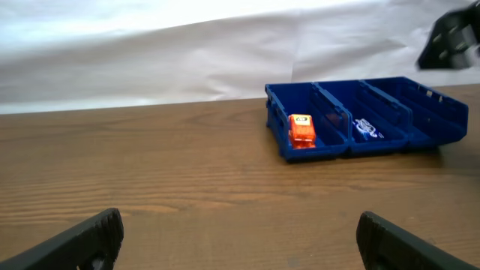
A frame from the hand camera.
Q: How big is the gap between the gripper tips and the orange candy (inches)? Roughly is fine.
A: 13 in
